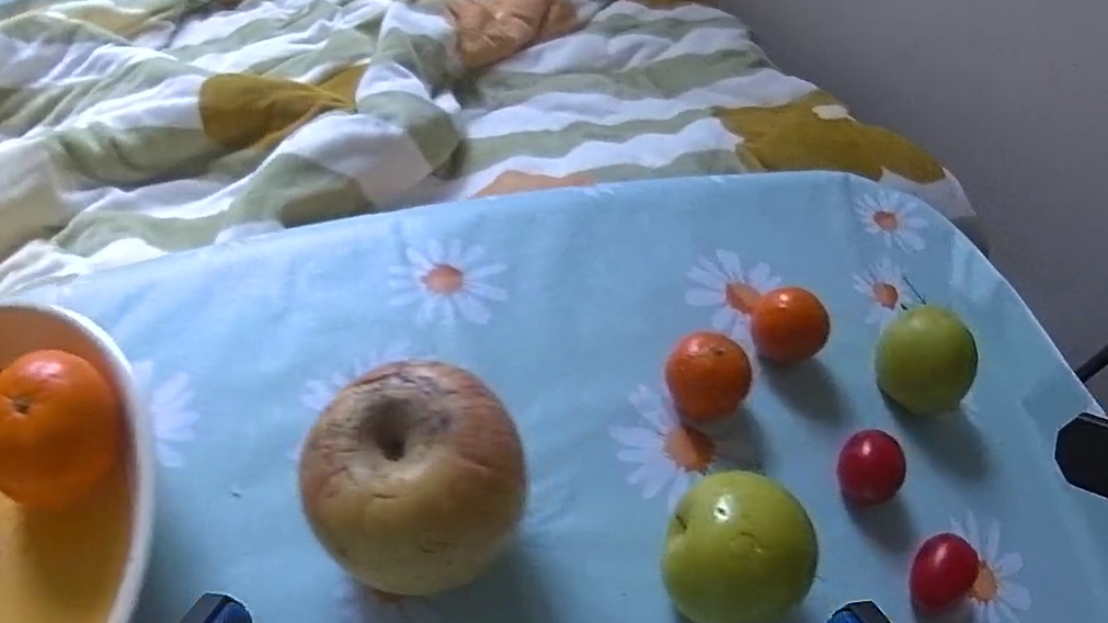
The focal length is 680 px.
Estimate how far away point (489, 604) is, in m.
0.228
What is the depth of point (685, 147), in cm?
62.4
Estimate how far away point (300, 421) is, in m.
0.255
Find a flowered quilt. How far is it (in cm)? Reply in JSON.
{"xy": [183, 97], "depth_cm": 57.0}
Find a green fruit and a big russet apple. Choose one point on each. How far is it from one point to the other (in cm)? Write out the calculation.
Green fruit: pixel (743, 552), depth ≈ 19.9 cm
Big russet apple: pixel (414, 467), depth ≈ 18.6 cm
Offset in the image plane ≈ 10.1 cm
Depth offset = 19.9 - 18.6 = 1.3 cm
Distance = √(offset in the image plane² + depth offset²) = √(10.1² + 1.3²) = 10.2 cm
